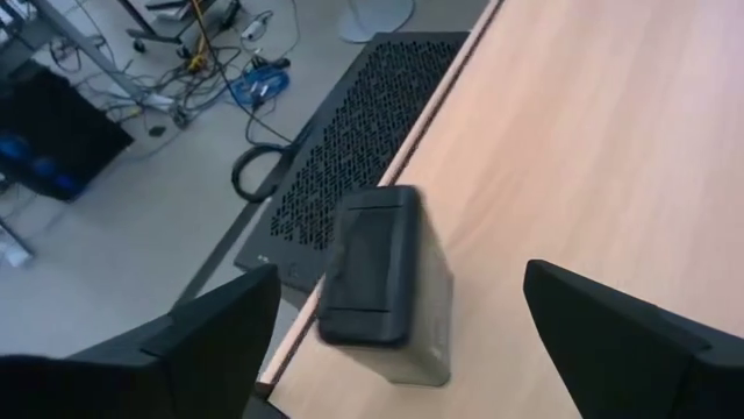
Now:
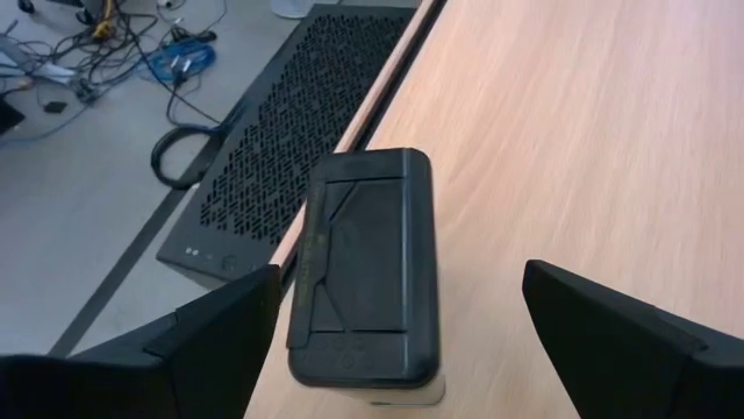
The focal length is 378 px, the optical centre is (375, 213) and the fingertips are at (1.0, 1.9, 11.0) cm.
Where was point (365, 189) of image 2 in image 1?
[373, 214]
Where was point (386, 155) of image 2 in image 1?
[389, 190]
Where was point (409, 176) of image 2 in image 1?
[404, 205]
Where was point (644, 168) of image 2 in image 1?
[653, 179]
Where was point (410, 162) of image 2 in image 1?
[405, 195]
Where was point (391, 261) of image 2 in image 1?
[385, 264]
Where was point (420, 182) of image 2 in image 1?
[412, 209]
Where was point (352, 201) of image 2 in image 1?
[363, 223]
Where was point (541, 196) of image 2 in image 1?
[555, 205]
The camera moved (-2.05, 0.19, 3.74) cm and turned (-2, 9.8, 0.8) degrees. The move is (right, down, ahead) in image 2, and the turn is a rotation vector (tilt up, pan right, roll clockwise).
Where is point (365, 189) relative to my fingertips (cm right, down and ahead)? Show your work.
In image 1: (373, 214)
Lens distortion: small
Without the rotation = (373, 214) rotated by (2, -9.8, -0.8) degrees = (308, 201)
Disparity in x = 308 − 365 = -57 px
Pixels from centre = 308 − 375 = -67 px
Depth = (focal length × move right − pixels from centre × move ahead) / disparity = (378 × (-2.05) − (-67) × 3.74) / (-57) = (-774.9 − (-250.58)) / (-57) = -524.32 / (-57) = 9.2 cm
Right of the camera = (x − centre x) × depth / focal length = (365 − 375) × 9.2 / 378 = -0.2 cm
Down from the camera = (y − centre y) × depth / focal length = (189 − 213) × 9.2 / 378 = -0.6 cm
From the fingertips = (right, down, depth) − fingertips = (-0.2, -0.6, 9.2) − (1.0, 1.9, 11.0) = (-1.2, -2.5, -1.8) cm
Would closing now pinch that exact spot? no
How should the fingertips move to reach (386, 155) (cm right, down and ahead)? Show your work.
In image 1: (389, 190)
Lens distortion: small
Without the rotation = (389, 190) rotated by (2, -9.8, -0.8) degrees = (324, 177)
Disparity in x = 324 − 386 = -62 px
Pixels from centre = 324 − 375 = -51 px
Depth = (focal length × move right − pixels from centre × move ahead) / disparity = (378 × (-2.05) − (-51) × 3.74) / (-62) = (-774.9 − (-190.74)) / (-62) = -584.16 / (-62) = 9.4 cm
Right of the camera = (x − centre x) × depth / focal length = (386 − 375) × 9.4 / 378 = 0.3 cm
Down from the camera = (y − centre y) × depth / focal length = (155 − 213) × 9.4 / 378 = -1.4 cm
From the fingertips = (right, down, depth) − fingertips = (0.3, -1.4, 9.4) − (1.0, 1.9, 11.0) = (-0.7, -3.3, -1.6) cm
Would closing now pinch that exact spot? no
